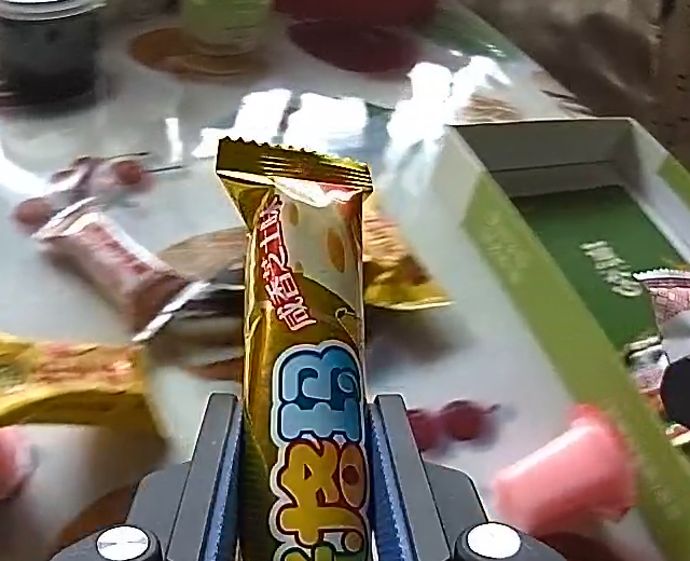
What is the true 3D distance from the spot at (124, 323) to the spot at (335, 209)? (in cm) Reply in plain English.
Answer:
That's roughly 15.3 cm.
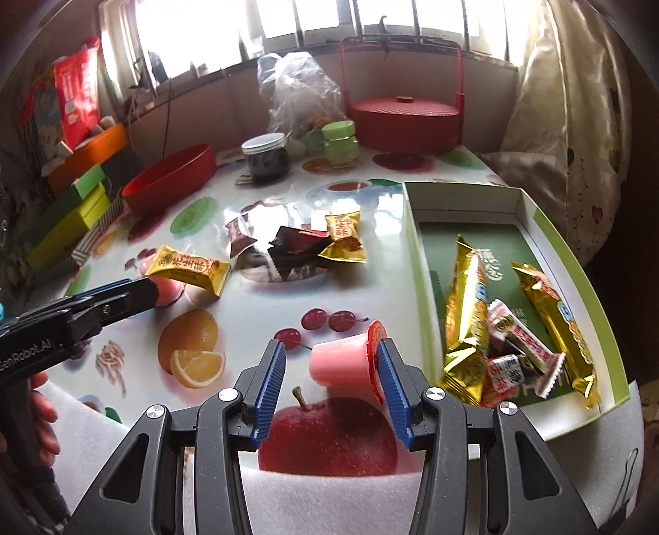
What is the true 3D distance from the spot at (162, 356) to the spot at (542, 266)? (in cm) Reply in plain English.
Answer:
That's roughly 35.9 cm.
